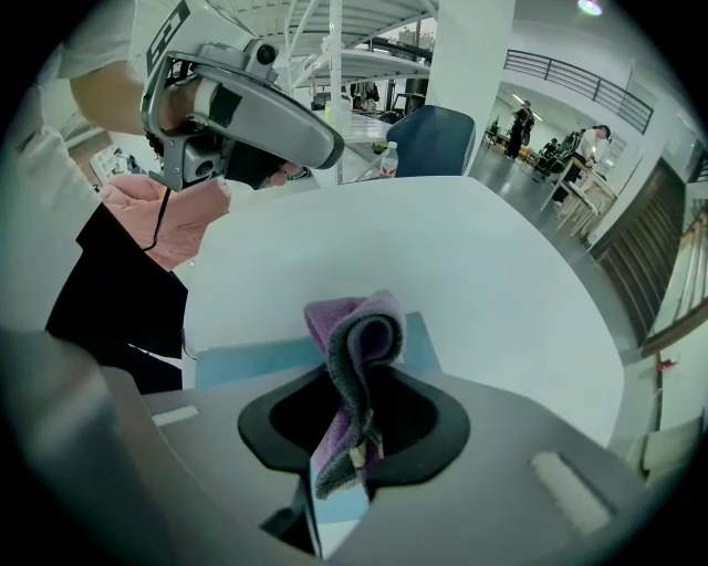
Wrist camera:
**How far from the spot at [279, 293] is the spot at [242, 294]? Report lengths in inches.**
1.7

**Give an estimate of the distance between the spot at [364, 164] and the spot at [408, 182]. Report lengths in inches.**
67.5

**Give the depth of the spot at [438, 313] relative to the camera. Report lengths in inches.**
6.2

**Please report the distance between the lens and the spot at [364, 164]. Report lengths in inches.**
64.4

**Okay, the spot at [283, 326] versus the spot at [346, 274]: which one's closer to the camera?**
spot at [283, 326]

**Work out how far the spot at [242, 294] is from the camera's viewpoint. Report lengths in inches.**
6.4

